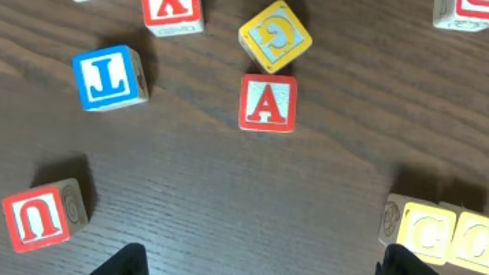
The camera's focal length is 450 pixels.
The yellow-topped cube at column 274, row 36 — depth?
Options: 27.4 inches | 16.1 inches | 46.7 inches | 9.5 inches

9.5 inches

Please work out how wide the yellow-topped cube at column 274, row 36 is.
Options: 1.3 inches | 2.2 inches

1.3 inches

